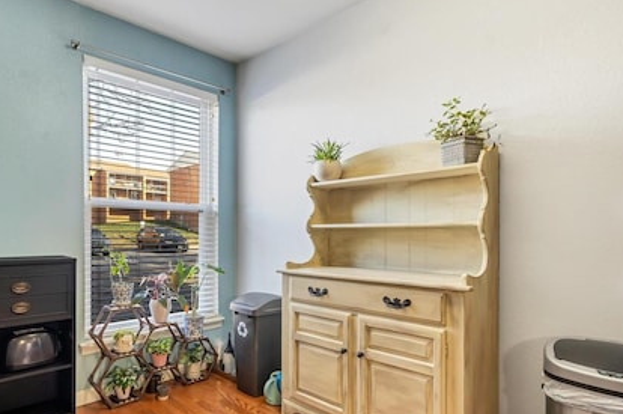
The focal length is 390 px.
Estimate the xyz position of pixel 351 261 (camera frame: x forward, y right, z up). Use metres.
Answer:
(2.62, 0.24, -0.36)

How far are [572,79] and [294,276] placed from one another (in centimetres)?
163

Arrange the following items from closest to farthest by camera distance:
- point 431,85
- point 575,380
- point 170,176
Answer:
point 575,380 < point 431,85 < point 170,176

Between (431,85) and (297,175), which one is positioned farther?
(297,175)

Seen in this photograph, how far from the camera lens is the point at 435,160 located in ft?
7.54

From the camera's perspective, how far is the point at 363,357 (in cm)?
196

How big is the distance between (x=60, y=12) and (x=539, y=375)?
134 inches

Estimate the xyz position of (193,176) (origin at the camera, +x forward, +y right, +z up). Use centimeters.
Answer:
(321, -100, 24)

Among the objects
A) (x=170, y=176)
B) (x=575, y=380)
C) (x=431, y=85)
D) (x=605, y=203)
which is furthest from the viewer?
(x=170, y=176)

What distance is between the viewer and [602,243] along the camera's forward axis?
6.14ft

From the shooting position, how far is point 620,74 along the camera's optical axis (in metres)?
1.88

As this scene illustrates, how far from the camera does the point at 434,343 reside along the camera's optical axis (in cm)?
176

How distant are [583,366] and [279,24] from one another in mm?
2651

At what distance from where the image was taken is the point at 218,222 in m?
3.32

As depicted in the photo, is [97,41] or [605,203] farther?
[97,41]

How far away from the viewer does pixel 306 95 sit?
3.02m

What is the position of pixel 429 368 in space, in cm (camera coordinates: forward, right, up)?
(177, 51, -71)

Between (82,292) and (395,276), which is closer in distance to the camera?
(395,276)

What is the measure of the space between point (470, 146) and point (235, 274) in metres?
2.18

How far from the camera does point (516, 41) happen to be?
2.15 metres

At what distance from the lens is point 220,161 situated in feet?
11.1

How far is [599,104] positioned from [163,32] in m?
2.70

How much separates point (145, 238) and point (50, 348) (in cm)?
104
